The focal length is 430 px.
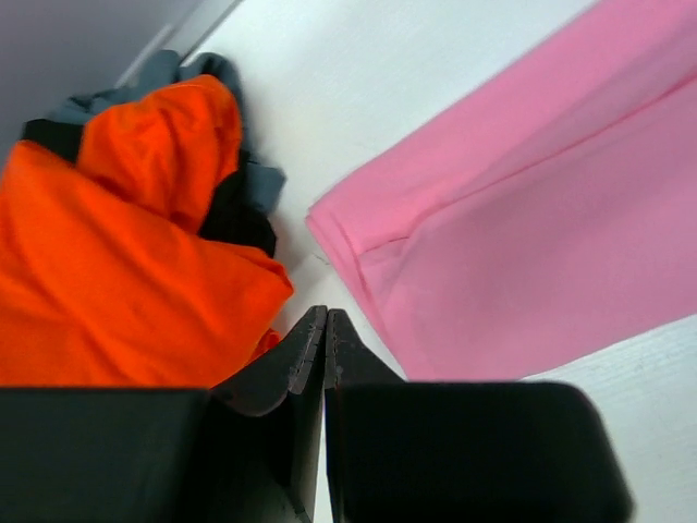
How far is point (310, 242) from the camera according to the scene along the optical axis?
1.049ft

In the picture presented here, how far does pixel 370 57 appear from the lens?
11.00 inches

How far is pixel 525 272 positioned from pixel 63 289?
276mm

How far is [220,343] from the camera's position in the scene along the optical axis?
25.6 cm

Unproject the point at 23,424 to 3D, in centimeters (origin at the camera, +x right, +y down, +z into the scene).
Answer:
(-2.5, 1.2, 3.2)

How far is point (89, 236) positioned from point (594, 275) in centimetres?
29.2

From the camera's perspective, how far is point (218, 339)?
0.255m

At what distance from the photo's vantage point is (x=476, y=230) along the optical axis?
10.80 inches

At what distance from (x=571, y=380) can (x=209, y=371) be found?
0.229m

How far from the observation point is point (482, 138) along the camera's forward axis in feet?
0.869

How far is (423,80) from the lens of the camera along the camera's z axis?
0.888 ft

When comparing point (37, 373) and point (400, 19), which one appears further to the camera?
point (400, 19)

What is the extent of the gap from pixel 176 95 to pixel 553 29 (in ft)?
0.731

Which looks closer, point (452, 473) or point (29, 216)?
point (452, 473)

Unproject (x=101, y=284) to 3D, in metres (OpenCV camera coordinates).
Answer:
(-0.135, 0.009, 0.235)

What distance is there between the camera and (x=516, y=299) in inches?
10.78

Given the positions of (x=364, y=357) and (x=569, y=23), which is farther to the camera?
(x=569, y=23)

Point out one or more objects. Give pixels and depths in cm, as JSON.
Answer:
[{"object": "orange t-shirt", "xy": [120, 262], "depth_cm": 23.4}, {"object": "dark t-shirt", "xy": [237, 213], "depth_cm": 29.5}]
